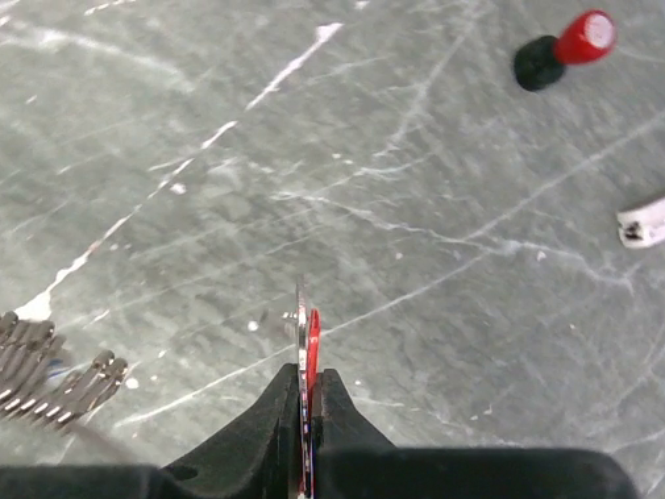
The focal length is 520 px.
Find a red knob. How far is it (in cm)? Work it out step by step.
Location: (589, 38)
Endpoints: (570, 25), (602, 57)
Span in pixels = sqrt((602 - 570)^2 + (57 - 25)^2) = 45 px
Physical span: about 3.4 cm
Distance from the camera = focal length * physical span / span in pixels = 520 * 3.4 / 45 = 39.3 cm
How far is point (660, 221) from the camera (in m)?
0.471
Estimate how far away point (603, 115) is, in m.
0.474
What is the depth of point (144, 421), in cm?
37.3
